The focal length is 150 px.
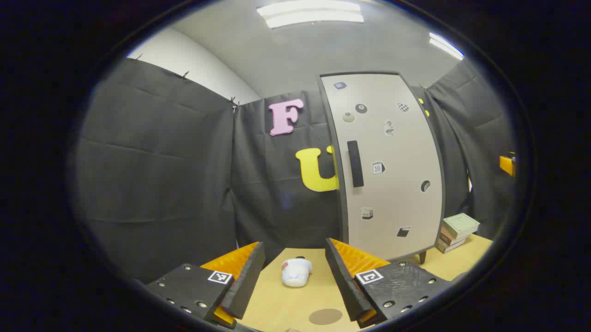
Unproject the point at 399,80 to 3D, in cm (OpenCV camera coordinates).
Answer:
(47.8, -45.1, 42.3)

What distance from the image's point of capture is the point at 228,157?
1172 millimetres

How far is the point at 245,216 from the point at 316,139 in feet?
2.78

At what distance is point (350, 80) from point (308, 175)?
700mm

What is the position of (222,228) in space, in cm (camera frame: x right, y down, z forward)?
(-52.4, 50.3, 89.8)

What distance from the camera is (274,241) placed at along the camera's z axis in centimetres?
96.8

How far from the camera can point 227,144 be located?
47.22 inches

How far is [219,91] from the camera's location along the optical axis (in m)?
1.70

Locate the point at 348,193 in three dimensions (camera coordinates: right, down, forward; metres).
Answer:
(0.158, 0.087, 0.404)

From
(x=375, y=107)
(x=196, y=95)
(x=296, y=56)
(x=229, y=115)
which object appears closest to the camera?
(x=375, y=107)

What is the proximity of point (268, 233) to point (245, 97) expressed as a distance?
2574 millimetres

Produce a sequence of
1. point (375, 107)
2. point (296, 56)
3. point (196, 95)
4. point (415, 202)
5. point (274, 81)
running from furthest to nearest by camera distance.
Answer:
point (274, 81) > point (296, 56) > point (196, 95) > point (375, 107) > point (415, 202)

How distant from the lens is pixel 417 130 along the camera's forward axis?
37.4cm

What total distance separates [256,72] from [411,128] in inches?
113.85

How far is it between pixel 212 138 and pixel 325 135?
0.89 meters

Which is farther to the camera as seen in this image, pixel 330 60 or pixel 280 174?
pixel 330 60

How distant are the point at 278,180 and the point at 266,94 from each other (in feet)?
9.21

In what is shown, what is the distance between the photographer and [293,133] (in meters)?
1.10

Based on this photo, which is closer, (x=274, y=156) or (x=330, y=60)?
(x=274, y=156)

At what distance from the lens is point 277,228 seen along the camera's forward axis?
0.98 m

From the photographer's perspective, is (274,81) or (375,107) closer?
(375,107)

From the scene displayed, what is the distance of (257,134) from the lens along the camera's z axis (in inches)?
46.32

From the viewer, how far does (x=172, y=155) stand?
681 mm
